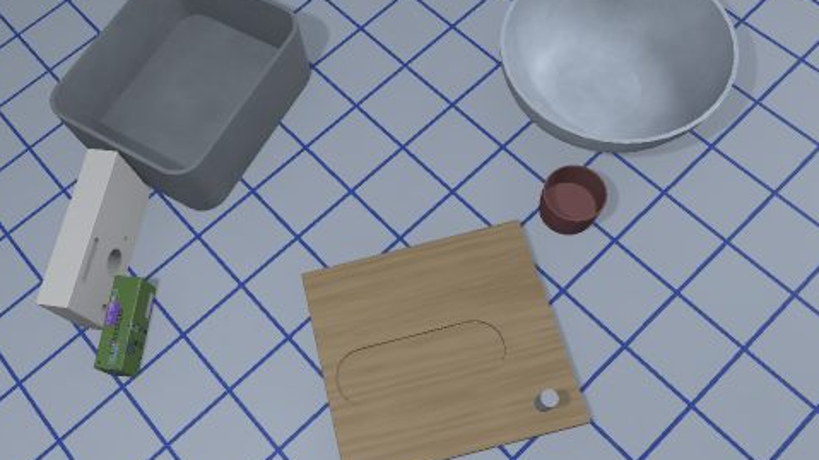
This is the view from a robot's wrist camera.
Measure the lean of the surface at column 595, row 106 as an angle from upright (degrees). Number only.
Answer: 90
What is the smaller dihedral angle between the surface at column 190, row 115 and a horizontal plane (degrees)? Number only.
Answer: 0
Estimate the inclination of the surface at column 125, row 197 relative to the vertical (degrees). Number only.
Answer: 0
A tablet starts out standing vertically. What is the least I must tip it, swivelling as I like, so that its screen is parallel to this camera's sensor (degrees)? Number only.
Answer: 67
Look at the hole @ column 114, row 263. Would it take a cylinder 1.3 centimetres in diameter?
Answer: yep
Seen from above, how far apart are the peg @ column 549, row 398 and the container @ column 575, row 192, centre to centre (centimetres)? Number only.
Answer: 14.5
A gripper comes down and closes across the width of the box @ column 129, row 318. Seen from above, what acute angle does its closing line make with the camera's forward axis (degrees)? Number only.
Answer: 86
